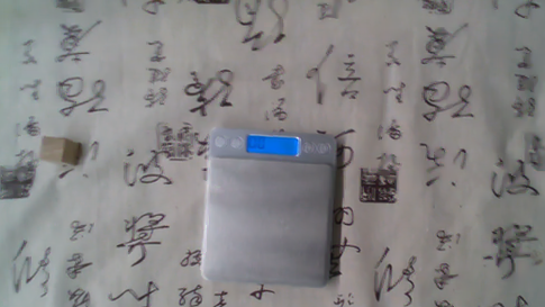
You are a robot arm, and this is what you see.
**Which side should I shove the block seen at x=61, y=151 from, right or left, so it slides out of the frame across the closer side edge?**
Right

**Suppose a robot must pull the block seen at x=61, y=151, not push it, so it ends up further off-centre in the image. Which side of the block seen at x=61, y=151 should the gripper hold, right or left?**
Left

